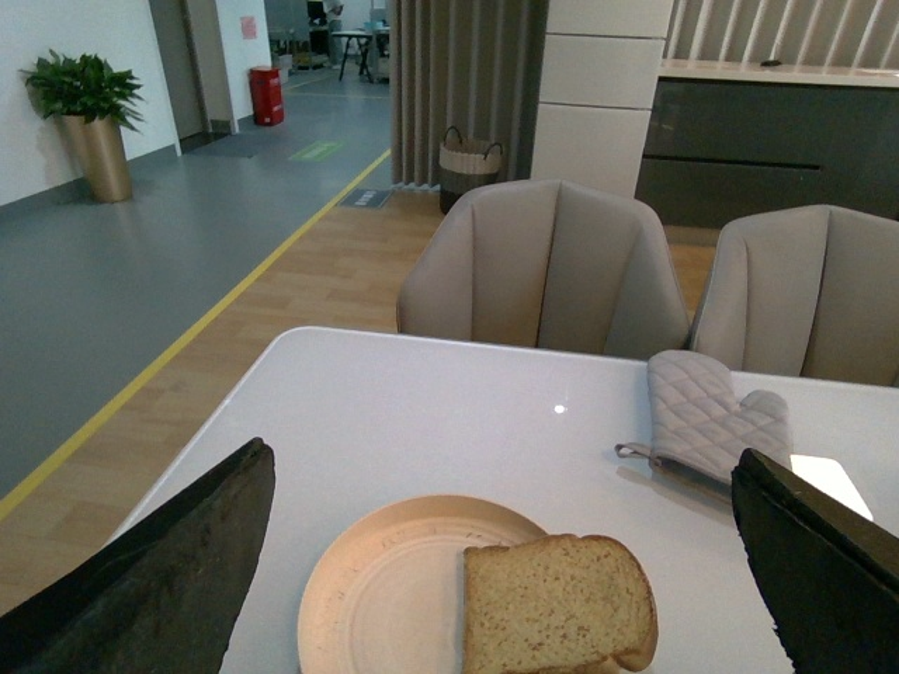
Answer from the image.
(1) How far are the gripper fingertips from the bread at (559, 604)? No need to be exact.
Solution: 36 cm from the fingertips.
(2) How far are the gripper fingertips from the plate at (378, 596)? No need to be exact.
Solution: 41 cm from the fingertips.
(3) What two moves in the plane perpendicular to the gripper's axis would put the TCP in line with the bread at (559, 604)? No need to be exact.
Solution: It's 7 cm to the right and 30 cm down in the gripper's frame.
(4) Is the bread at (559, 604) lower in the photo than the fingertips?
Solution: Yes.
